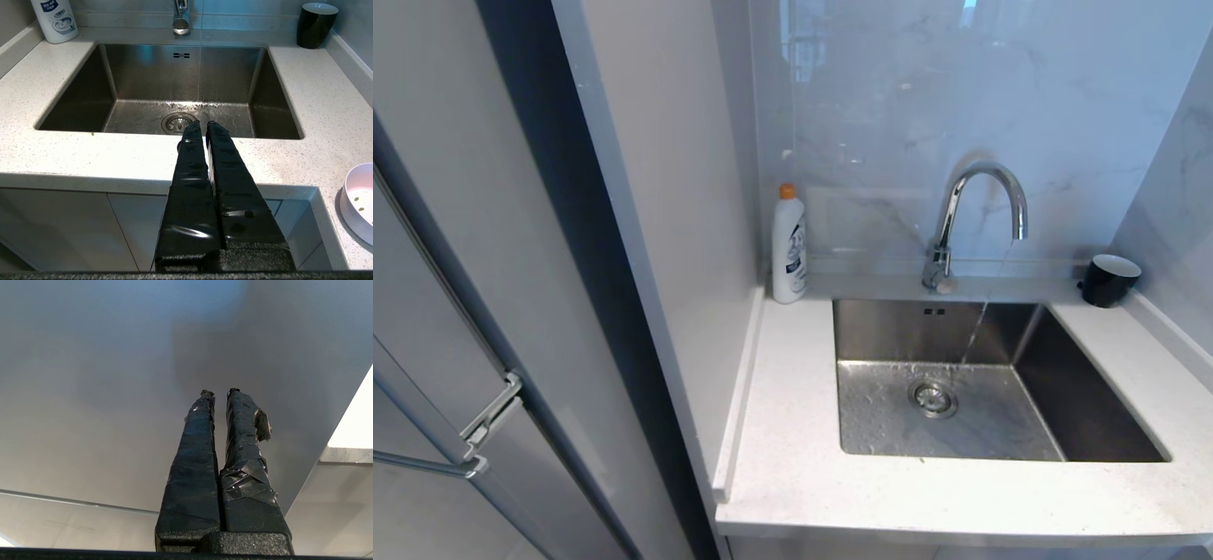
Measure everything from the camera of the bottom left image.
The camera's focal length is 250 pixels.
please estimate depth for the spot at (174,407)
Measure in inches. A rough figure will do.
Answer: approx. 8 inches
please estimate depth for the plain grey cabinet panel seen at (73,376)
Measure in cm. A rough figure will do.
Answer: approx. 20 centimeters
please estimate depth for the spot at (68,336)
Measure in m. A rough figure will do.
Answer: approx. 0.17 meters
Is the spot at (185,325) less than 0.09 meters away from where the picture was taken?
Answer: no
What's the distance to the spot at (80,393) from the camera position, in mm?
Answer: approx. 211 millimeters
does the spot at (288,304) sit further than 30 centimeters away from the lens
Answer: no
